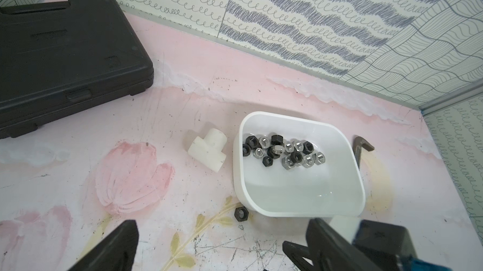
Lateral shift needed to align the end effector with the silver nut seen at (x=318, y=156)? Use cm. Right: 21.0 cm
Determine if the end effector, advanced 10 cm along its pointing direction, would still be short of the black nut seen at (x=241, y=211). Yes
depth of the silver nut seen at (x=318, y=156)
Use cm. 40.0 cm
What direction, left or right, puts the gripper in line with the black nut seen at (x=241, y=211)? Right
